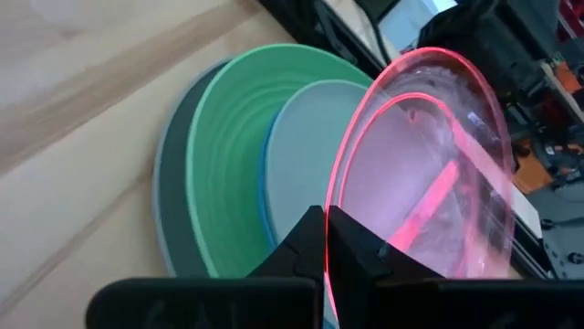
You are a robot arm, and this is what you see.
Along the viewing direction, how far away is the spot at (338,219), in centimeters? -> 9.0 centimeters
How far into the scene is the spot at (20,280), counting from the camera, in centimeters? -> 12.8 centimeters
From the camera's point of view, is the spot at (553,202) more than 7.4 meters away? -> nope
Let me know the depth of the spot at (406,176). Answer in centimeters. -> 13.9 centimeters
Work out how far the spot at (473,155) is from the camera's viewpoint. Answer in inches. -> 6.4 inches
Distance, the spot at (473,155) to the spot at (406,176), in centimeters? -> 5.4 centimeters
